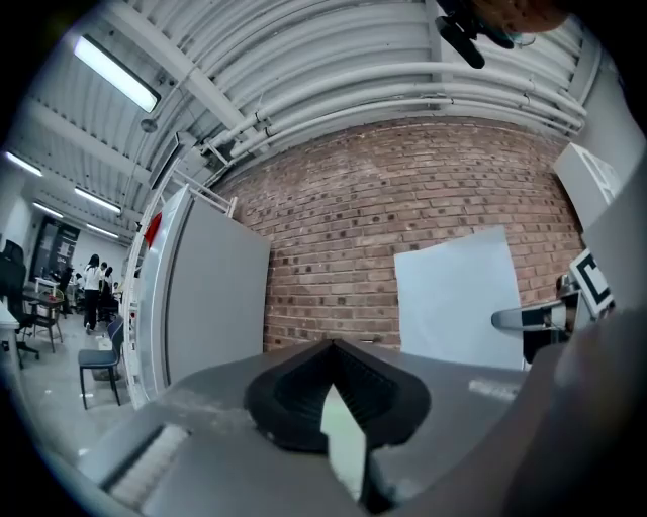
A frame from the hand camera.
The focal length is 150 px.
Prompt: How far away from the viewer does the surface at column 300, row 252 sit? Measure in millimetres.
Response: 874 mm

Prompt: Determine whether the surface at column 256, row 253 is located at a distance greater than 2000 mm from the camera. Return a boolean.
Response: false

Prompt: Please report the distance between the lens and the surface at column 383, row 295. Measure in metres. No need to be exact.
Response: 0.65 m

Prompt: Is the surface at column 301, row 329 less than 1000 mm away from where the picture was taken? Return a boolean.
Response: true

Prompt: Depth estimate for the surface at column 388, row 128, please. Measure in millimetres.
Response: 898 mm

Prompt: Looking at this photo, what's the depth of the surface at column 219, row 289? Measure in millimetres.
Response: 549 mm

